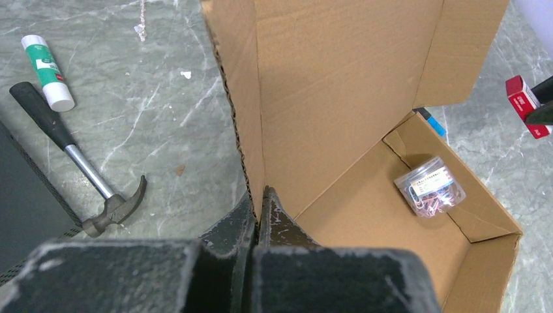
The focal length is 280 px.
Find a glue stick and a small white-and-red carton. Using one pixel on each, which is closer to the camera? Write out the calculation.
Glue stick: pixel (54, 87), depth ~ 26.3 cm
Small white-and-red carton: pixel (525, 102), depth ~ 30.9 cm
Comparison: 26.3 < 30.9
Closer to the camera: glue stick
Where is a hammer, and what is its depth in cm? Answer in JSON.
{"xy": [120, 208], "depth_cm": 24.6}
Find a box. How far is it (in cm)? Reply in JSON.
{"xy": [332, 64], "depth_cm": 16.1}
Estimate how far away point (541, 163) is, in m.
0.470
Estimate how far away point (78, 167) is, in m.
0.262
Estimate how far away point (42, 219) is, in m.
0.219
